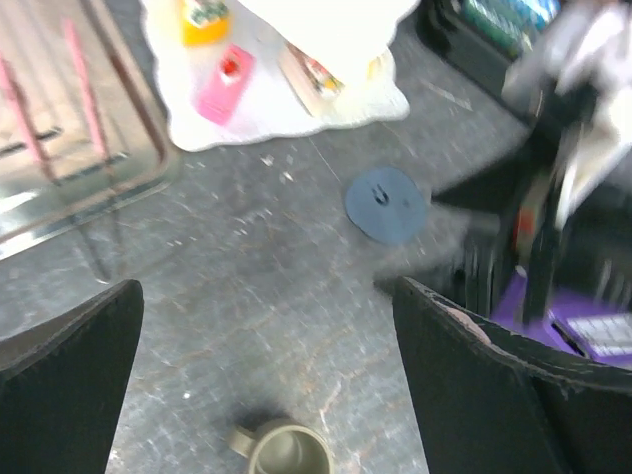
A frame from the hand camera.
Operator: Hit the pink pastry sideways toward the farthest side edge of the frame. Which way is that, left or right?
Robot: Right.
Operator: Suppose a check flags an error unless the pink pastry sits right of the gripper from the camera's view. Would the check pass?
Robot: No.
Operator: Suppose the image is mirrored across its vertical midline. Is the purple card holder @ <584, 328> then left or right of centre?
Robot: Left.
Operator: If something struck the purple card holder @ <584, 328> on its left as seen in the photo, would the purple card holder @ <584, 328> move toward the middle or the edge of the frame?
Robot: The edge.
